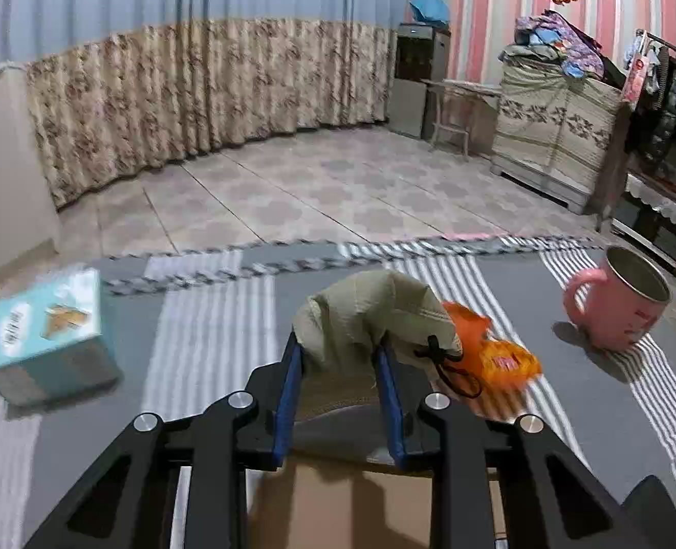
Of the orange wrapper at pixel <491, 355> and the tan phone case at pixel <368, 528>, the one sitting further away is the orange wrapper.
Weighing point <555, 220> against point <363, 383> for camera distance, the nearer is point <363, 383>.
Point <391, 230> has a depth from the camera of 49.2 inches.
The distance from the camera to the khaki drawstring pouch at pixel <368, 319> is 4.0 inches.
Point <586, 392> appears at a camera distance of 6.5 inches.
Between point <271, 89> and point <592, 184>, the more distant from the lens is point <271, 89>.
